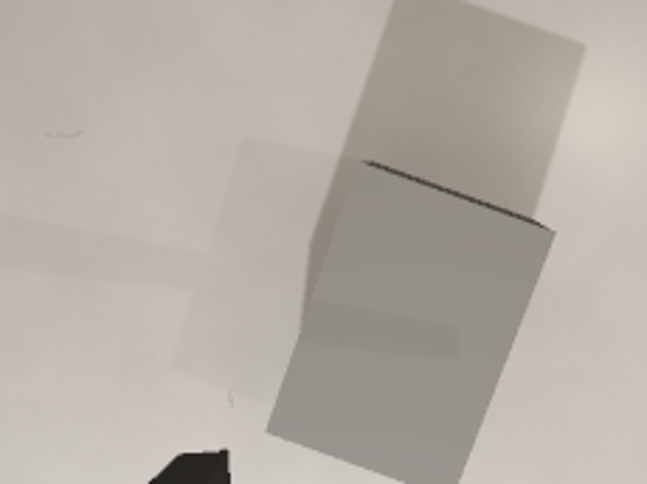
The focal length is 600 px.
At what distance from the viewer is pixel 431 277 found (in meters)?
0.143

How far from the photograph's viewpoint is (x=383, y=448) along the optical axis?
0.151 metres

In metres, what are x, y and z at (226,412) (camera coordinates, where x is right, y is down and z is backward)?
(-0.028, 0.052, -0.193)

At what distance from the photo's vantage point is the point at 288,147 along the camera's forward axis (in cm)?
17.8

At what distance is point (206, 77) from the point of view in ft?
0.588

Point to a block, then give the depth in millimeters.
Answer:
(409, 327), 146 millimeters

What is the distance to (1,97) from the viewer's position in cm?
19.1

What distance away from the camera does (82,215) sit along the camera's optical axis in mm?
192

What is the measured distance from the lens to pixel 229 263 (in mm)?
186

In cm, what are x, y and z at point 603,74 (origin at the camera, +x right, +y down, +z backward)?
(7.9, -4.7, -15.9)

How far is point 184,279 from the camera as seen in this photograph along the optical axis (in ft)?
0.620
